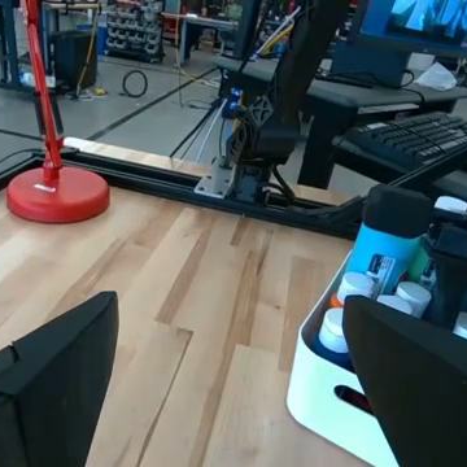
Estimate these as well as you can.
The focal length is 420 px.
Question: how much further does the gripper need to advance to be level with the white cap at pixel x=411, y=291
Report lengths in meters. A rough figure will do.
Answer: About 0.21 m, forward only.

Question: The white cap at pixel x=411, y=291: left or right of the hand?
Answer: I'm going with right.

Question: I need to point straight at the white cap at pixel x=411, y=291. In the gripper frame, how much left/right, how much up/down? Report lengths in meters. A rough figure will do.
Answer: Move the gripper 0.16 m to the right and 0.10 m down.

